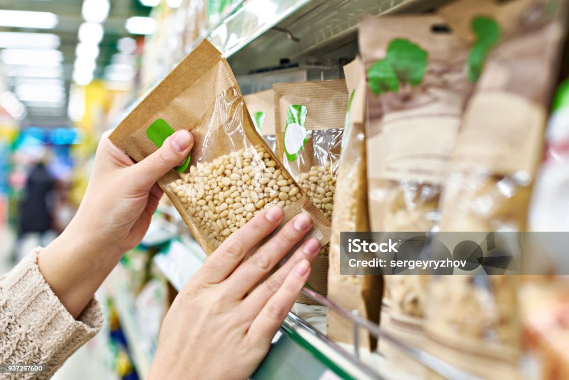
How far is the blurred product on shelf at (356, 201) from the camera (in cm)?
57.6
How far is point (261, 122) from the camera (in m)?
1.035
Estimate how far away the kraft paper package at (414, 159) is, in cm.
49.0
